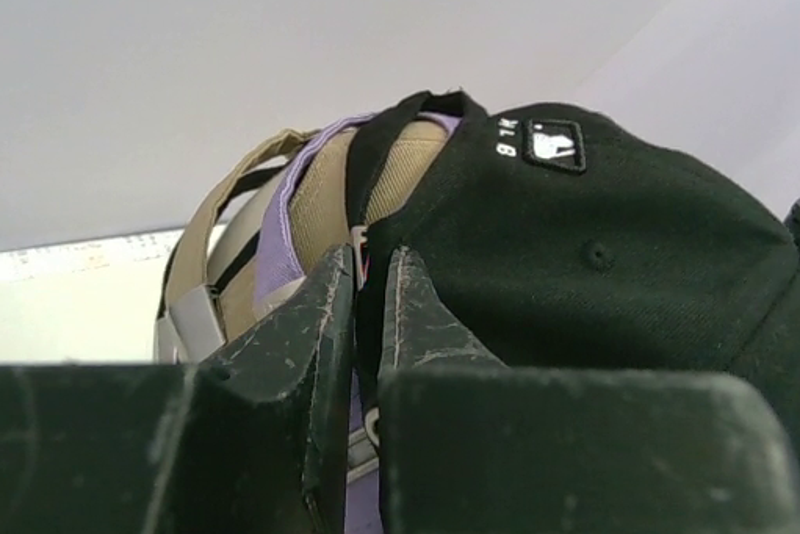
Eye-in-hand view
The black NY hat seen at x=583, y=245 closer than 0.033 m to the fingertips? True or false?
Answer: false
